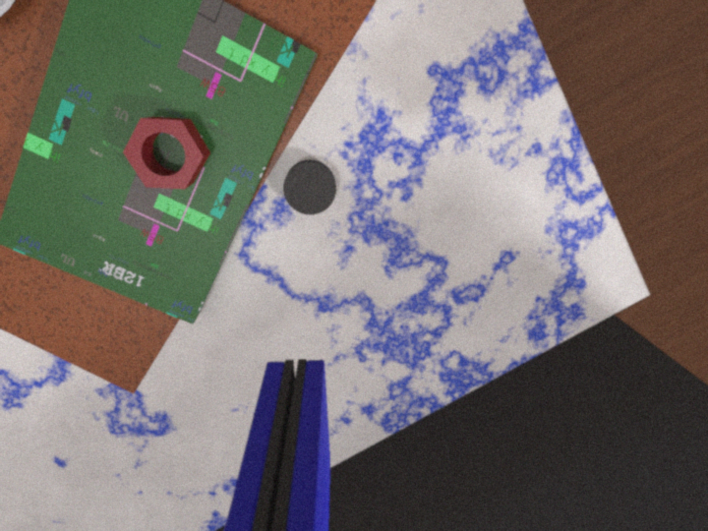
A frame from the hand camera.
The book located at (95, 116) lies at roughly 291 mm from the camera.
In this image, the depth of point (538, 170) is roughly 334 mm.
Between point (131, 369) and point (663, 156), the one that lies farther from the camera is point (663, 156).
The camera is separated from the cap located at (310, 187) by 315 mm.
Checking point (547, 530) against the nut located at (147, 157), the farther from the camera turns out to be point (547, 530).
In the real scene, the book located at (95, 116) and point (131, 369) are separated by 180 mm, point to point.
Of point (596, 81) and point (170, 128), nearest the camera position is point (170, 128).
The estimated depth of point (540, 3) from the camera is 955 mm.
